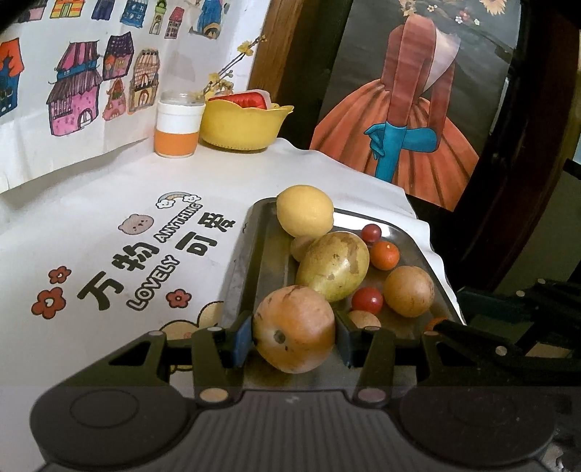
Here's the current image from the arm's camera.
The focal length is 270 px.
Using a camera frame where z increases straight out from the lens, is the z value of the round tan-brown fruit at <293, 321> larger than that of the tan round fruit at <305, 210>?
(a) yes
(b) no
(b)
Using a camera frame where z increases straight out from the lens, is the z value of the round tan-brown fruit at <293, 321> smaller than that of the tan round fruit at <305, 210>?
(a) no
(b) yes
(b)
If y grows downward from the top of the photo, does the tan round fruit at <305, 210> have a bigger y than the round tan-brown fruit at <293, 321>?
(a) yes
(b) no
(b)
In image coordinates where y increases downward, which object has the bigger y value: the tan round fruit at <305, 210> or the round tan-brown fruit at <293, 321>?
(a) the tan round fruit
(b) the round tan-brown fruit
(b)
